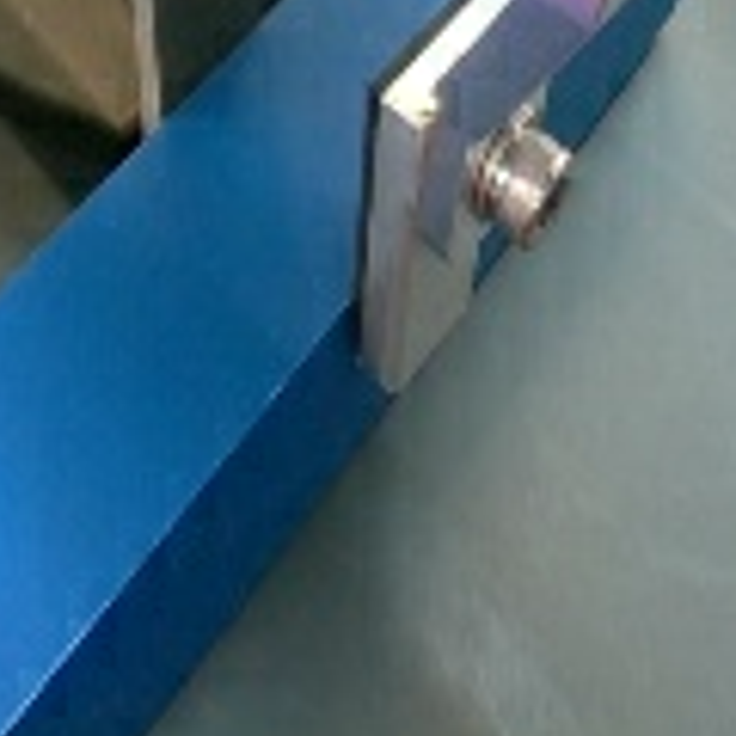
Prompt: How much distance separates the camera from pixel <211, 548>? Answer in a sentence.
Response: Measured from the camera, pixel <211, 548> is 12.8 centimetres away.

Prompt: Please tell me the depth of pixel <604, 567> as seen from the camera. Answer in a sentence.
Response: Seen from the camera, pixel <604, 567> lies at a depth of 16.3 centimetres.

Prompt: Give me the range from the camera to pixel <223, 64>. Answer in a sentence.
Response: The scene depth at pixel <223, 64> is 14.6 centimetres.

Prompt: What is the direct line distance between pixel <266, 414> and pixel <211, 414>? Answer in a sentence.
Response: The actual distance between pixel <266, 414> and pixel <211, 414> is close to 0.7 centimetres.

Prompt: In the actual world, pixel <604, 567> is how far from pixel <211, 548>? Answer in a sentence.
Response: Pixel <604, 567> and pixel <211, 548> are 6.9 centimetres apart.

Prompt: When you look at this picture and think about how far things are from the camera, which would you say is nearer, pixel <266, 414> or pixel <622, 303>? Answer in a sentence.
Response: Comparing pixel <266, 414> with pixel <622, 303>, the nearer to the camera is pixel <266, 414>.

